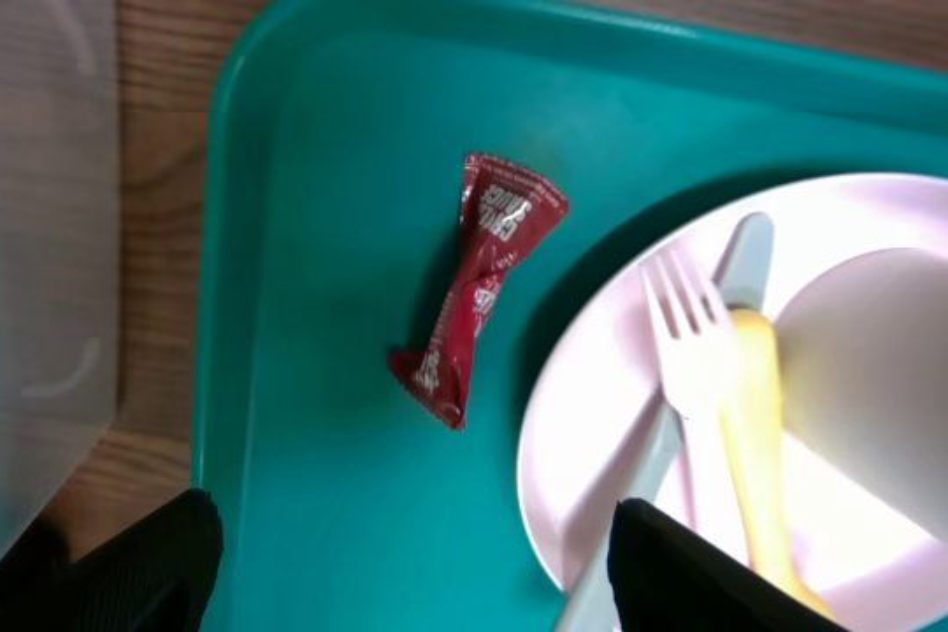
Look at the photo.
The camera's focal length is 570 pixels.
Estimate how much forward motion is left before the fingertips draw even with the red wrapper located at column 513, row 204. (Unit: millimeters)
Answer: 93
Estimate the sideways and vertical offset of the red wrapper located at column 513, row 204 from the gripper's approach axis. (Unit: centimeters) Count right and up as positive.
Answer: 2.9, 2.9
